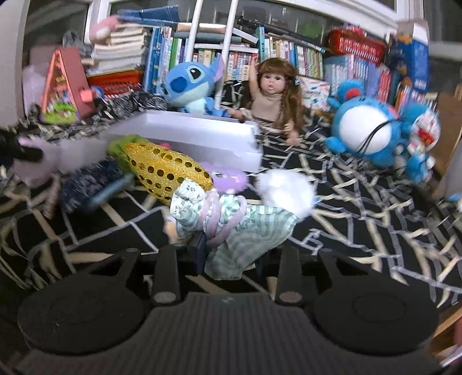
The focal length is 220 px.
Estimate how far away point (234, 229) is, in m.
0.122
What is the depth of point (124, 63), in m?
0.537
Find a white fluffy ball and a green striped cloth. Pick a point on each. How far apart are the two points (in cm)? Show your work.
White fluffy ball: pixel (284, 190), depth ≈ 25.2 cm
Green striped cloth: pixel (231, 227), depth ≈ 12.2 cm
Offset across the image ≈ 6.8 cm
Depth offset = 25.2 - 12.2 = 13.0 cm
Straight-line distance = √(offset across the image² + depth offset²) = √(6.8² + 13.0²) = 14.7 cm
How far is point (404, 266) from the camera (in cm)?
18.5
